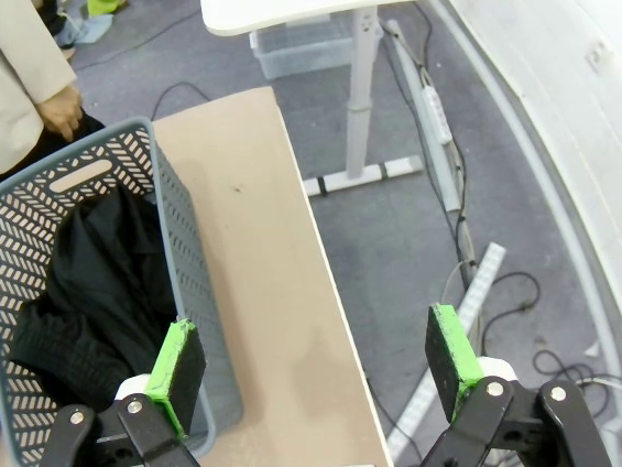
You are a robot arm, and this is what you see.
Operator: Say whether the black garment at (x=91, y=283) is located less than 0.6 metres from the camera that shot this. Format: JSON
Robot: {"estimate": true}
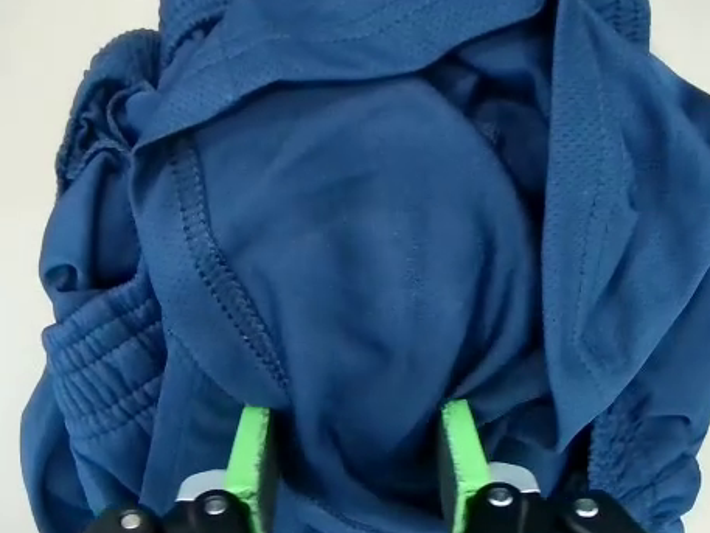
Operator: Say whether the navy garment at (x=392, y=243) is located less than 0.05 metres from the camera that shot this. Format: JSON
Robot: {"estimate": false}
